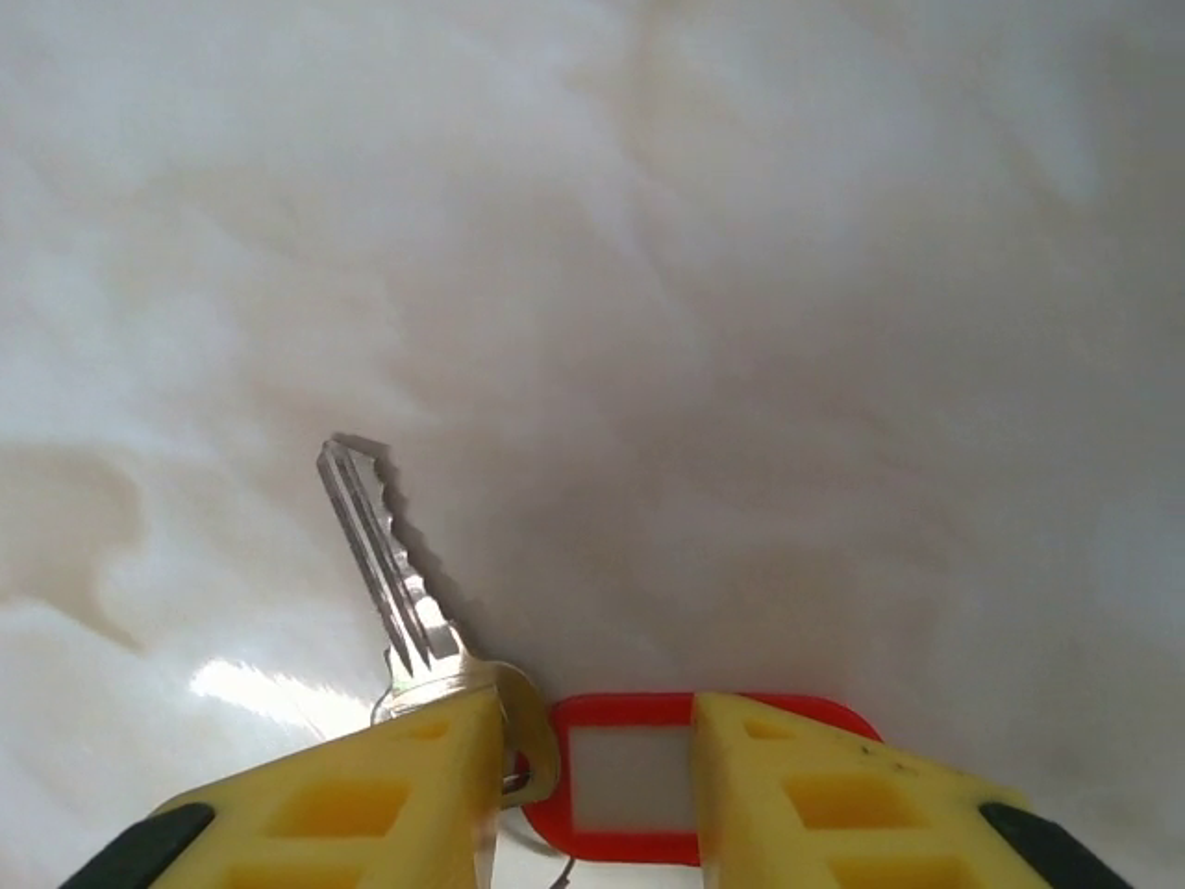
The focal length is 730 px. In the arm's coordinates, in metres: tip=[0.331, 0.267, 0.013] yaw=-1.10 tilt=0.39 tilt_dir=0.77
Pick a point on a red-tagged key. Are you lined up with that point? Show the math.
Red-tagged key: at (619, 806)
Going straight down, the gripper lands at: (600, 718)
Error right in the picture ≈ 0.003 m
Error up in the picture ≈ -0.013 m
Picture right, in the arm's axes = (cos(yaw), sin(yaw)) = (cos(-1.10), sin(-1.10)) = (0.454, -0.891)
Picture up, in the arm's axes = (-sin(yaw), cos(yaw)) = (0.891, 0.454)
Move = error right · picture right + error up · picture up = 0.003 · (0.454, -0.891) + (-0.013) · (0.891, 0.454) = (-0.010, -0.009) m
Goal = tip + move = (0.331, 0.267) + (-0.010, -0.009) = (0.321, 0.258) m
Distance to move = √((-0.010)² + (-0.009)²) = 0.013 m
Lined up (within 0.02 m)? 0.013 < 0.02, so yes
